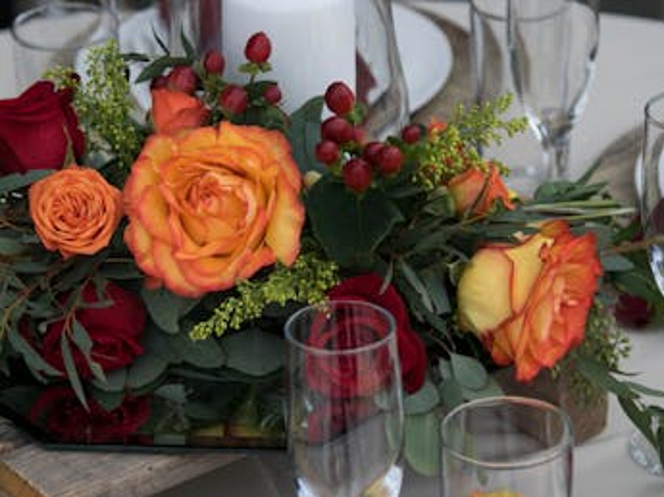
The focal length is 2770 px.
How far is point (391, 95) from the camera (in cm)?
180.2
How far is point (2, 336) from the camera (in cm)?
155.2
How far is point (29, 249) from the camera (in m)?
1.573
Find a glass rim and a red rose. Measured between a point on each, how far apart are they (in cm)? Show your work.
Glass rim: pixel (520, 459), depth: about 136.8 cm
Red rose: pixel (27, 131), depth: about 158.4 cm
Difference across the image: about 31.3 cm
Depth difference = 158.4 - 136.8 = 21.6 cm
Distance = sqrt(difference across the image^2 + depth difference^2) = sqrt(31.3^2 + 21.6^2) = 38.0 cm
